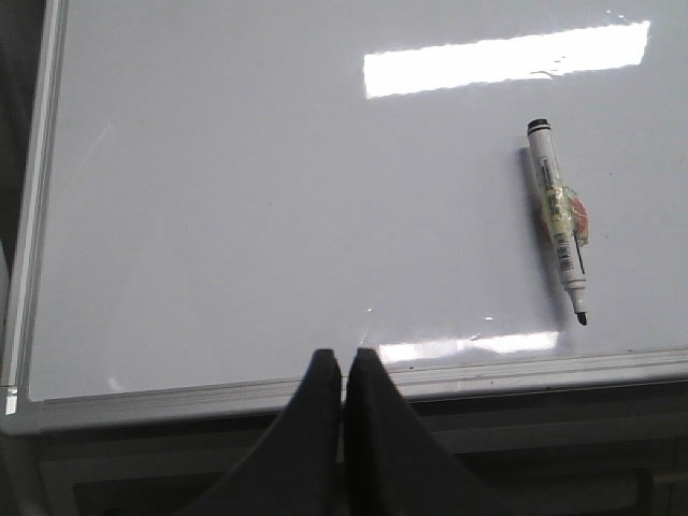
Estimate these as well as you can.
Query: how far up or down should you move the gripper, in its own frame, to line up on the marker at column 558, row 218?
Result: 3.5 centimeters down
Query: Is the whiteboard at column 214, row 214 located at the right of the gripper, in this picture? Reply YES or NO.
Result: NO
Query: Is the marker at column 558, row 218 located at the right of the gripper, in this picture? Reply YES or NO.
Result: YES
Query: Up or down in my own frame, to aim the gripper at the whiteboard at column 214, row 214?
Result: down
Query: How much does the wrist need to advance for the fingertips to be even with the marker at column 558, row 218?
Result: 21.9 centimeters
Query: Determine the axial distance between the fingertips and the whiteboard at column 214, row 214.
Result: 25.8 centimeters
